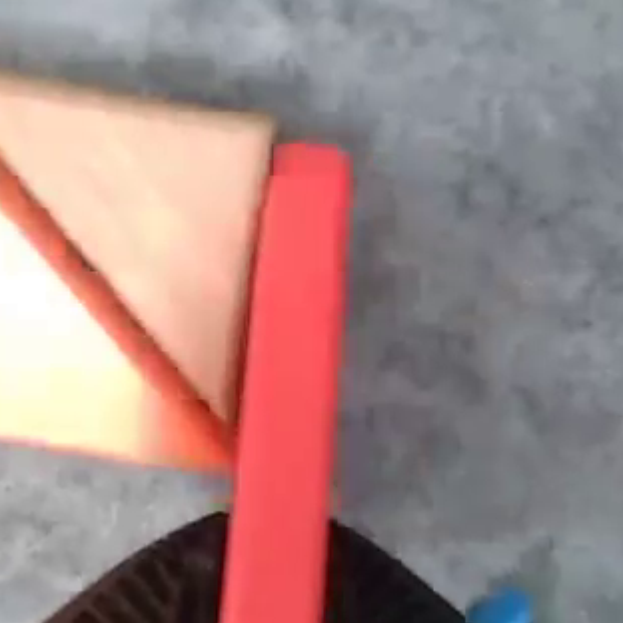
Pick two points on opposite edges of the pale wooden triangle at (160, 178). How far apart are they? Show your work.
Actual span ~ 2.2 cm
Opposite edges: (78, 249), (237, 114)
Apparent span = sqrt((237 - 78)**2 + (249 - 114)**2) = 209 px
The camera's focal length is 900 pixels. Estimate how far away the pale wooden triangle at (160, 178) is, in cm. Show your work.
Depth = focal length * actual span / apparent span = 900 * 2.2 / 209 = 9.5 cm
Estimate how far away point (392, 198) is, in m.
0.104
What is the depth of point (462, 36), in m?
0.097
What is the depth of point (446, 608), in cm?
10.5
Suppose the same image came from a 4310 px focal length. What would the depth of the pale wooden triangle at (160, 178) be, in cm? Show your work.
Depth = focal length * actual span / apparent span = 4310 * 2.2 / 209 = 45.4 cm
